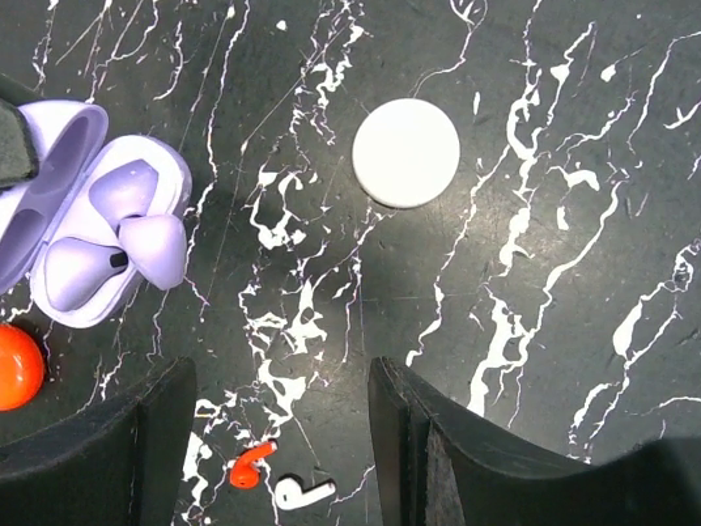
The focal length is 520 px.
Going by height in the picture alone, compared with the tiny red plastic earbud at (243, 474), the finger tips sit higher.
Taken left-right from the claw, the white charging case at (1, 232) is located 2 inches to the left.
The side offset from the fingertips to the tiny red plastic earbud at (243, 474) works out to 1 inch to the left.
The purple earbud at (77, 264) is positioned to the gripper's left.
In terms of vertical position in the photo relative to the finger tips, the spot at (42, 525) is further down.
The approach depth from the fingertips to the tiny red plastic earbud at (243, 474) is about 1 inch.
